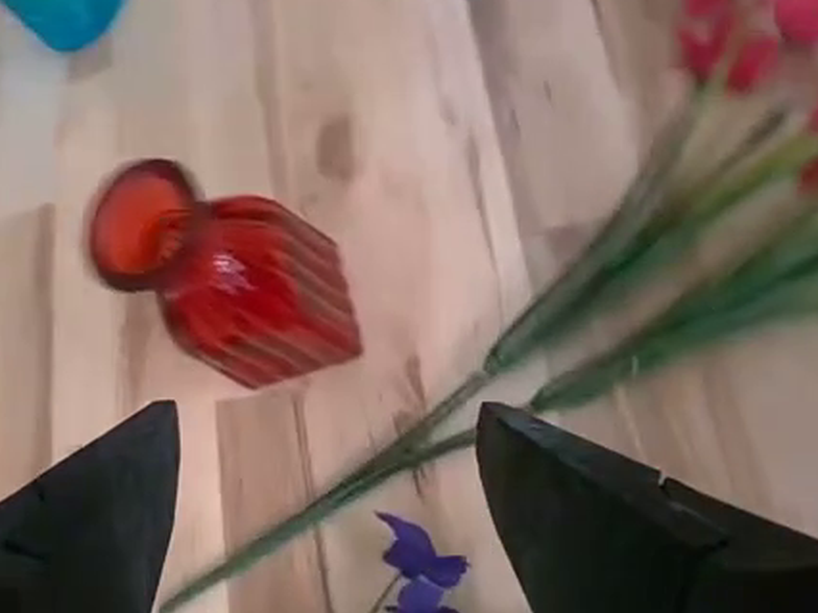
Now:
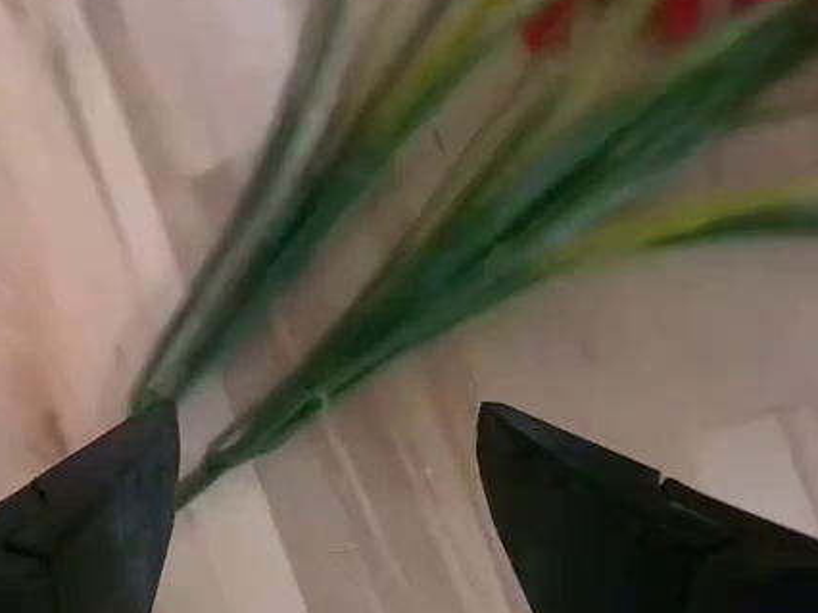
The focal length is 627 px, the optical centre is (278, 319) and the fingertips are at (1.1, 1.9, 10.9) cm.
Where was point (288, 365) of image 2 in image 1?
[598, 352]
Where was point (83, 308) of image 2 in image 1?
[454, 297]
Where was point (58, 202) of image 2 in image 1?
[452, 231]
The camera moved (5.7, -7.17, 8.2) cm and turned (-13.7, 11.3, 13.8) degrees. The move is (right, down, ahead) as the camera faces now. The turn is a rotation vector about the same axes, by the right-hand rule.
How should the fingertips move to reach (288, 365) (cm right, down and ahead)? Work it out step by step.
Same point in image 1: (598, 352)
Lens distortion: small
With the camera's turn undone = (598, 352) rotated by (13.7, -11.3, -13.8) degrees = (443, 145)
Disparity in y = 145 - 365 = -220 px
Pixels from centre = 145 - 319 = -174 px
Depth = (focal length * move down - pixels from centre * move ahead) / disparity = (627 * (-7.17) - (-174) * 8.2) / (-220) = (-4495.59 - (-1426.8)) / (-220) = -3068.79 / (-220) = 13.9 cm
Right of the camera = (x - centre x) * depth / focal length = (288 - 278) * 13.9 / 627 = 0.2 cm
Down from the camera = (y - centre y) * depth / focal length = (365 - 319) * 13.9 / 627 = 1.0 cm
Offset = (right, down, depth) - fingertips = (0.2, 1.0, 13.9) - (1.1, 1.9, 10.9) = (-0.9, -0.9, 3.0) cm
Between the fingers? no
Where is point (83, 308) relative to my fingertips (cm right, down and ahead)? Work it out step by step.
Same point in image 1: (454, 297)
Lens distortion: small
With the camera's turn undone = (454, 297) rotated by (13.7, -11.3, -13.8) degrees = (303, 119)
Disparity in x = 303 - 83 = 220 px
Pixels from centre = 303 - 278 = 25 px
Depth = (focal length * move right - pixels from centre * move ahead) / disparity = (627 * 5.7 - 25 * 8.2) / 220 = (3573.9 - 205) / 220 = 3368.9 / 220 = 15.3 cm
Right of the camera = (x - centre x) * depth / focal length = (83 - 278) * 15.3 / 627 = -4.8 cm
Down from the camera = (y - centre y) * depth / focal length = (308 - 319) * 15.3 / 627 = -0.3 cm
Offset = (right, down, depth) - fingertips = (-4.8, -0.3, 15.3) - (1.1, 1.9, 10.9) = (-5.9, -2.2, 4.4) cm
Between the fingers? no
